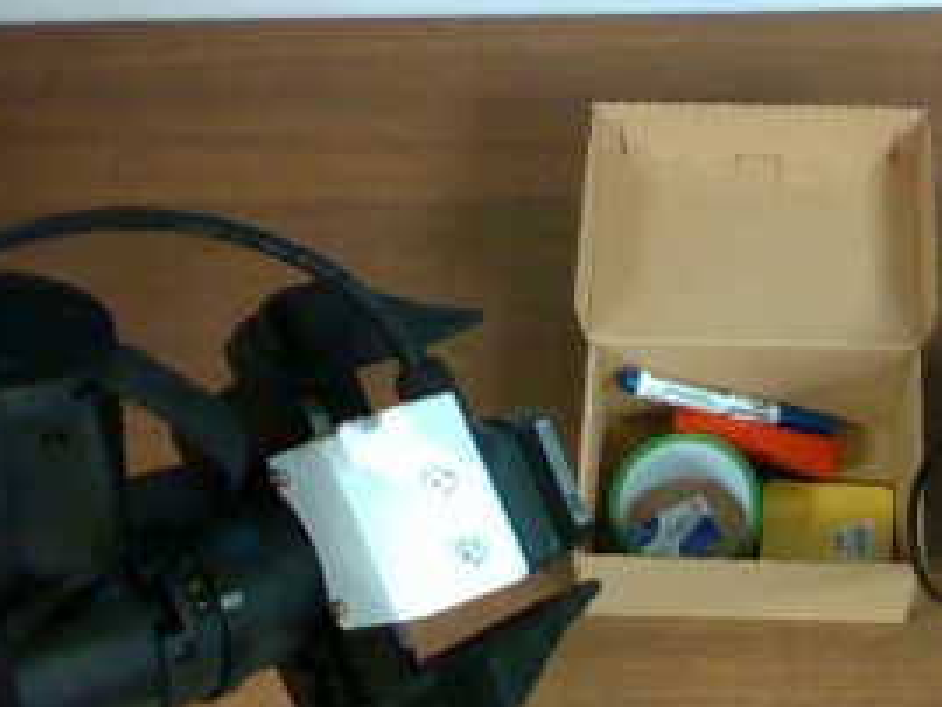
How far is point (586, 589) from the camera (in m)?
0.531
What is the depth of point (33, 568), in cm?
37.5
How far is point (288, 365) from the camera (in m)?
0.454
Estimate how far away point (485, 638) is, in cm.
52.6
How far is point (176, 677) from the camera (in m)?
0.424
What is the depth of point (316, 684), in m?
0.485
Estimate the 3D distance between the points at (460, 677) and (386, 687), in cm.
2.8
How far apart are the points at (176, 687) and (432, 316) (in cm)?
14.8
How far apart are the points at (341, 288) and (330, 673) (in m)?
0.115
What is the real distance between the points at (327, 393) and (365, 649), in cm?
7.4
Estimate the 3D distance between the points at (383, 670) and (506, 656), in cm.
3.9
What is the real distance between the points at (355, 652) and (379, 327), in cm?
9.9
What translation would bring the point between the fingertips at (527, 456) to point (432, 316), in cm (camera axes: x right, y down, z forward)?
-2.7, -4.4, -3.0
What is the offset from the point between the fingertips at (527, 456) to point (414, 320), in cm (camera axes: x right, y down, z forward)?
-3.1, -4.2, -4.0
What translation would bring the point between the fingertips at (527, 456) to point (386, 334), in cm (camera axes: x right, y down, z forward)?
-3.7, -3.6, -5.4
